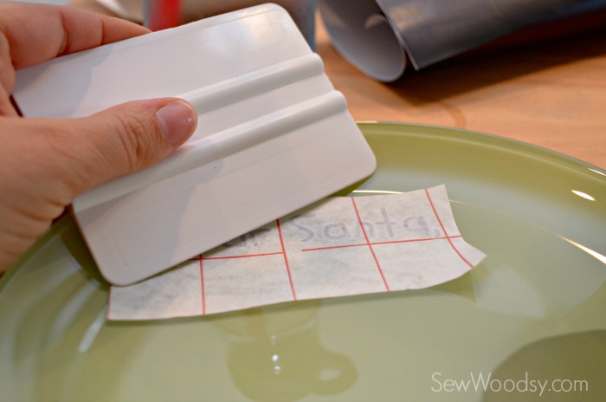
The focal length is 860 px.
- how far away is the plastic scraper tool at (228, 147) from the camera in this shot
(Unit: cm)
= 27.1
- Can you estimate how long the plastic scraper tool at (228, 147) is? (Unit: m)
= 0.102
